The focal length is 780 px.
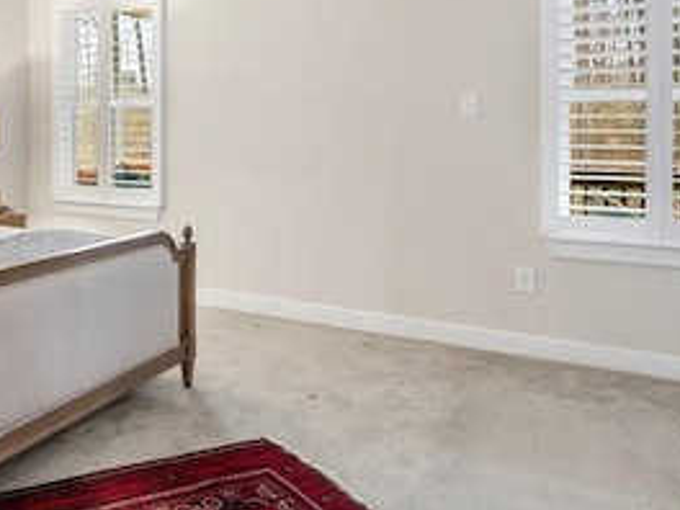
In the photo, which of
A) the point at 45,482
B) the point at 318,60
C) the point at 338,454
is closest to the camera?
the point at 45,482

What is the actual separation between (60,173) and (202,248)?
50.9 inches

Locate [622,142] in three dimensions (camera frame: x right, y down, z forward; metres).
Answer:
(1.33, -0.58, 4.18)

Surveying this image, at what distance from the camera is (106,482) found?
2.68 meters

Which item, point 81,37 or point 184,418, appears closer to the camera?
point 184,418

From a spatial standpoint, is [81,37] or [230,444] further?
[81,37]

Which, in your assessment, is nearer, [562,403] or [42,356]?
[42,356]

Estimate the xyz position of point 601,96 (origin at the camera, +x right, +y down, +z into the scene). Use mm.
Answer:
(1247, -805, 4159)

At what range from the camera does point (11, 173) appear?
5.44m

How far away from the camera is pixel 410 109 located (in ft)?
14.8

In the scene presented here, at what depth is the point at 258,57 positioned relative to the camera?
15.8 ft

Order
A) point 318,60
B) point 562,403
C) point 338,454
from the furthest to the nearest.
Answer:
point 318,60 > point 562,403 > point 338,454

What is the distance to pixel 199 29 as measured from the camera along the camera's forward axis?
494 cm

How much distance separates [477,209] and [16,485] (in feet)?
9.22

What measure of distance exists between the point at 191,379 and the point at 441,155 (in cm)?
187

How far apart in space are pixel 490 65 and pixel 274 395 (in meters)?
2.08

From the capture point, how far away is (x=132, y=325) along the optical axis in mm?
3211

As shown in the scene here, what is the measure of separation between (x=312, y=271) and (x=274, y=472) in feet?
6.98

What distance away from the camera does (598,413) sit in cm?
372

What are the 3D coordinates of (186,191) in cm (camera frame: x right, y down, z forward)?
(-104, -42, 518)

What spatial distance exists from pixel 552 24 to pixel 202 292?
2.66 metres

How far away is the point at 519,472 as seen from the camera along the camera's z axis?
10.1 ft

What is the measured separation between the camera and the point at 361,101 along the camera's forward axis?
4618 mm
